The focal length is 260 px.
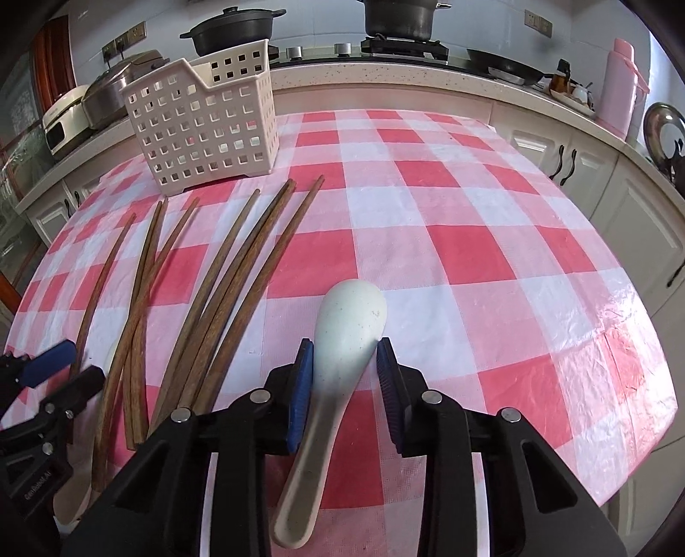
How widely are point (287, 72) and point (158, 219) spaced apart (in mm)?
331

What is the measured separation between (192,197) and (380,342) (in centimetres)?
24.7

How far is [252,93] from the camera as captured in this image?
7.07 inches

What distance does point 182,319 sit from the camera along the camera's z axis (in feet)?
0.477

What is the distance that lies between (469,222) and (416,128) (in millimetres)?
237

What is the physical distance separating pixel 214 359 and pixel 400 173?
229 mm

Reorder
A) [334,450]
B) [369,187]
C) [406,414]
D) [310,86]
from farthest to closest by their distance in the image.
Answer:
1. [310,86]
2. [369,187]
3. [334,450]
4. [406,414]

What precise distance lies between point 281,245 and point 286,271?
0.078 ft

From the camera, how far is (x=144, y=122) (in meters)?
0.170

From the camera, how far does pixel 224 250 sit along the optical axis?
178 millimetres

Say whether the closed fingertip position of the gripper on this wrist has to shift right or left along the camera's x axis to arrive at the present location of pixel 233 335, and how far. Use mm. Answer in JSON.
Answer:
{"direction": "left", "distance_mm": 62}

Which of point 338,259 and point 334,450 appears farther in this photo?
point 338,259

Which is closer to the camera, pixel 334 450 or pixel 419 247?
pixel 334 450

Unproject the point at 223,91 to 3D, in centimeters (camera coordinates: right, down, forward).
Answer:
(-10.8, -17.1, 17.2)

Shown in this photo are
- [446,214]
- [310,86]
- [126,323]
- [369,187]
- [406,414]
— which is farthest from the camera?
[310,86]

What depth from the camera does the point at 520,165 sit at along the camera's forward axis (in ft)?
0.917

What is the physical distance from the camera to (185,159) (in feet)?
0.714

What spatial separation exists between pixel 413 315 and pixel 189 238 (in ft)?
0.611

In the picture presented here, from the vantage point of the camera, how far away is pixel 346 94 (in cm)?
38.9

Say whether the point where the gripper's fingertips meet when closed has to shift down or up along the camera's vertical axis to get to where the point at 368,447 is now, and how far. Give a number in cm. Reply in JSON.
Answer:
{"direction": "down", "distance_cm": 3.7}

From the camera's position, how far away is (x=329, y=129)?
339 mm

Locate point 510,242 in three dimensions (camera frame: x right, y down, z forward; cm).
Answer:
(13.3, -3.2, 18.0)

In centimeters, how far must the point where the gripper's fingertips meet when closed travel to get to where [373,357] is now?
1.4

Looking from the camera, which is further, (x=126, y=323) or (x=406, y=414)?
(x=126, y=323)

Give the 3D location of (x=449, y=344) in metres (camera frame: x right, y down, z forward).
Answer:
(0.056, 0.033, 0.131)

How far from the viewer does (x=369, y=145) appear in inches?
11.58

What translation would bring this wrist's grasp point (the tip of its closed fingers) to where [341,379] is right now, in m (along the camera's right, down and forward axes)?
(-0.002, 0.004, -0.023)
